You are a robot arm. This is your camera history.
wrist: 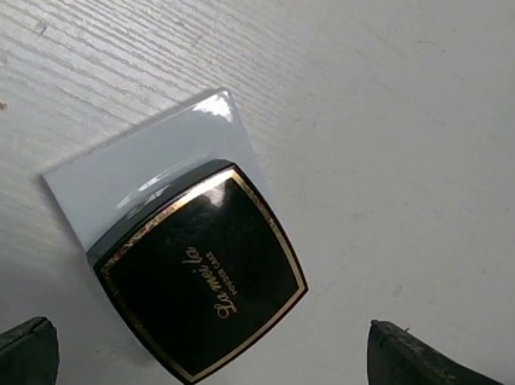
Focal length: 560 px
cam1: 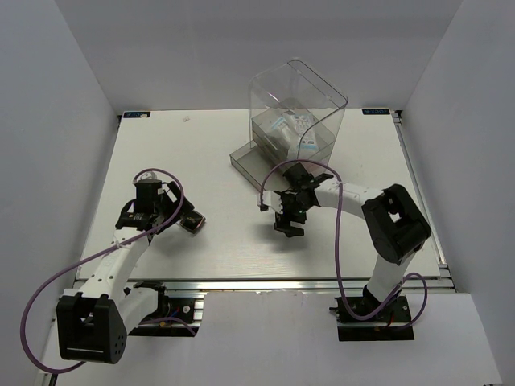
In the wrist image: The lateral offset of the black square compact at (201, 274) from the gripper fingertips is 0.2 in to the left.
